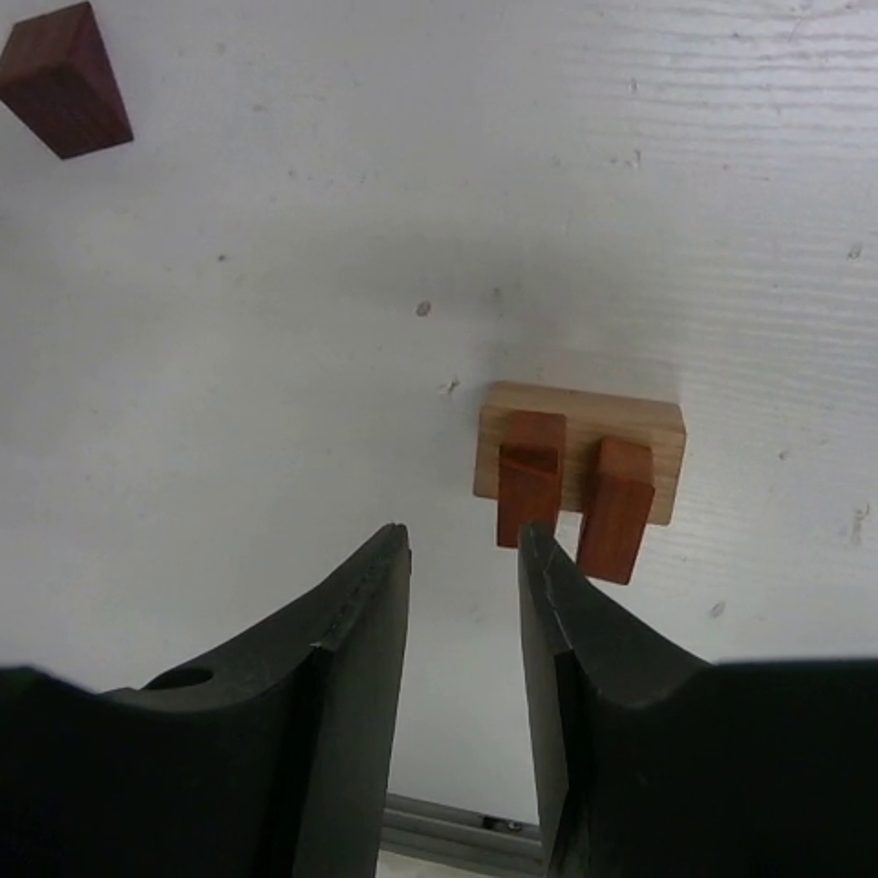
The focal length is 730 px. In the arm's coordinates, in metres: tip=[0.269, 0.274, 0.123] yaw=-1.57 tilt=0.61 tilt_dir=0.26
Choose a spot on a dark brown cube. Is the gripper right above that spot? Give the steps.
Dark brown cube: at (52, 77)
Where the gripper would land: (494, 479)
Offset right in the picture: about -0.138 m
Offset up in the picture: about 0.107 m
Picture right, in the arm's axes = (cos(yaw), sin(yaw)) = (cos(-1.57), sin(-1.57)) = (0.001, -1.000)
Picture up, in the arm's axes = (-sin(yaw), cos(yaw)) = (1.000, 0.001)
Move = offset right * picture right + offset up * picture up = -0.138 * (0.001, -1.000) + 0.107 * (1.000, 0.001) = (0.107, 0.138) m
New position = tip + move = (0.269, 0.274) + (0.107, 0.138) = (0.376, 0.412) m
Length of the move = sqrt(0.107^2 + 0.138^2) = 0.175 m
Lined up (within 0.02 m)? 0.175 >= 0.02, so no
